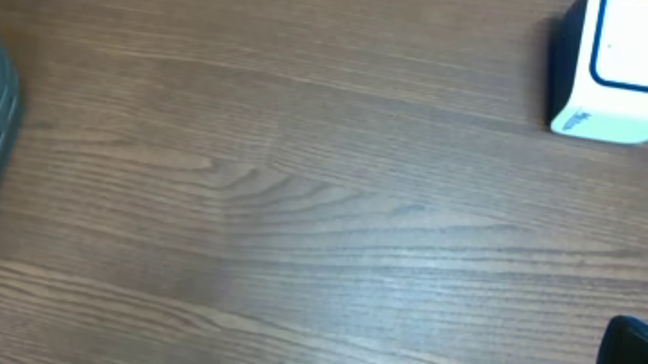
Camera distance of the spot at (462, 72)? 54.5 centimeters
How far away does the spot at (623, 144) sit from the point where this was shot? 54.0 centimeters
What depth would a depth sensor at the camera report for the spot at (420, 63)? 54.4 centimeters
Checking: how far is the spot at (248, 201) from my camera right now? 50.1 centimeters
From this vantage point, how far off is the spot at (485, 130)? 53.4 centimeters
